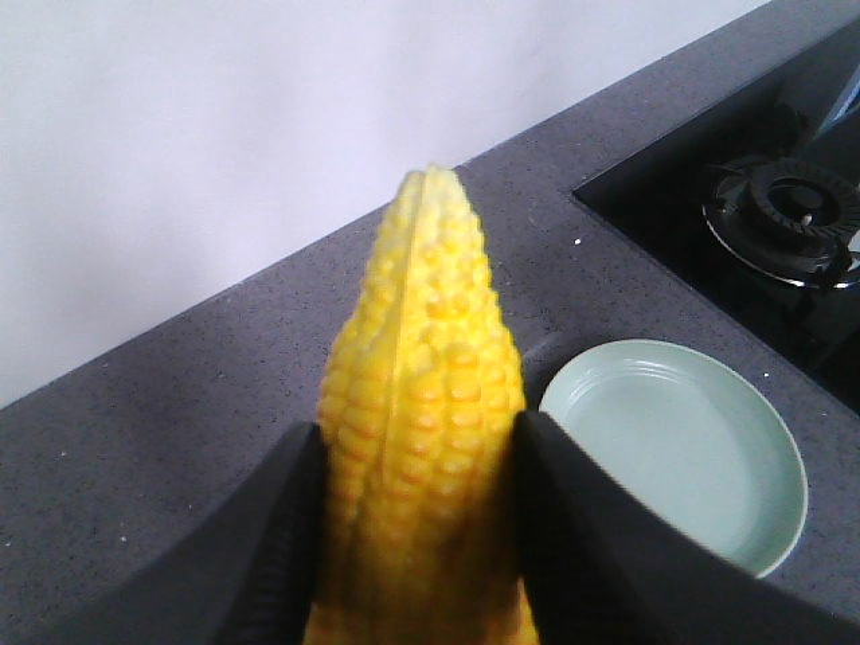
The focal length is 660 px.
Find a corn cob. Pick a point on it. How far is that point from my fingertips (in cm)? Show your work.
Where the fingertips would meet: at (419, 458), depth ≈ 12.0 cm
Corn cob: at (422, 382), depth ≈ 10.2 cm
Ahead = object depth - fingertip depth = 10.2 - 12.0 = -1.8 cm
Right of the fingertips ≈ 0.0 cm
Down from the fingertips ≈ -1.6 cm
Straight-line distance = √(ahead² + right² + down²) = √((-1.8)² + 0.0² + (-1.6)²) = 2.4 cm
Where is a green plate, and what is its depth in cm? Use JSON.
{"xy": [669, 422], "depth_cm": 52.5}
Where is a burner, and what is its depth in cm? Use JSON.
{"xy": [784, 214], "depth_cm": 64.2}
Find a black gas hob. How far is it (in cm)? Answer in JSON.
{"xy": [742, 200], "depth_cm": 66.1}
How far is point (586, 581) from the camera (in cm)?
7.8
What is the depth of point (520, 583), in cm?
11.3
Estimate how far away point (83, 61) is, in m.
0.370
